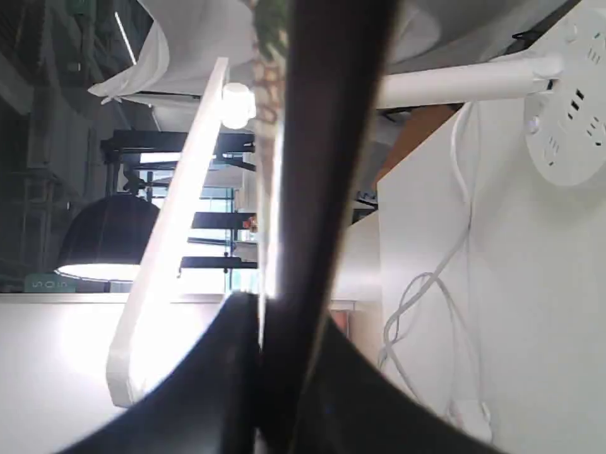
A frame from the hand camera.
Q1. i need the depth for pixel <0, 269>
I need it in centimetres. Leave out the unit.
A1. 415.9

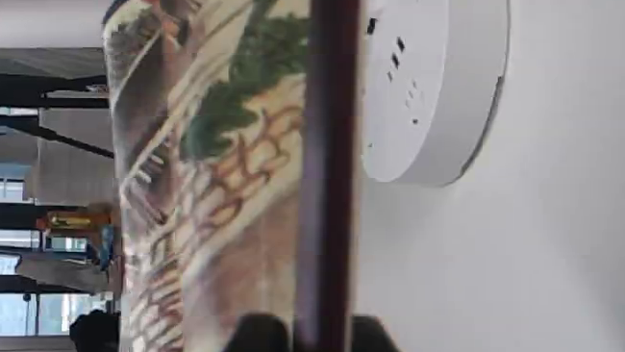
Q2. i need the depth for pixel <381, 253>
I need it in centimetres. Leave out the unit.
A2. 55.1

